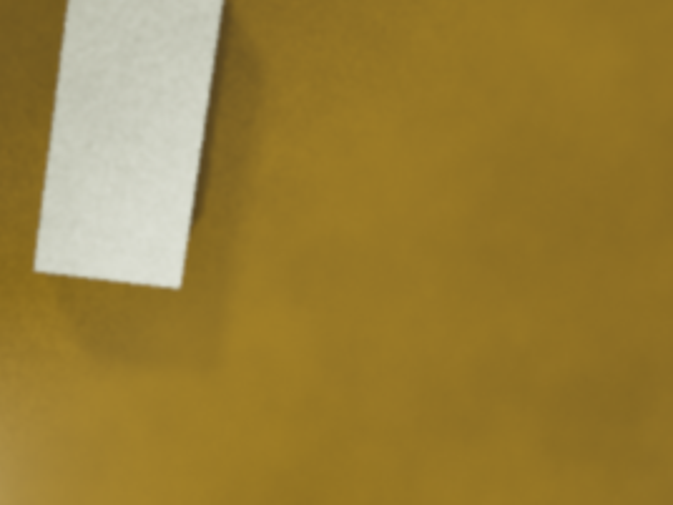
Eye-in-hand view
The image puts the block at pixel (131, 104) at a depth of 19 cm.
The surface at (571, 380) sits 27 cm from the camera.
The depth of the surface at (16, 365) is 22 cm.
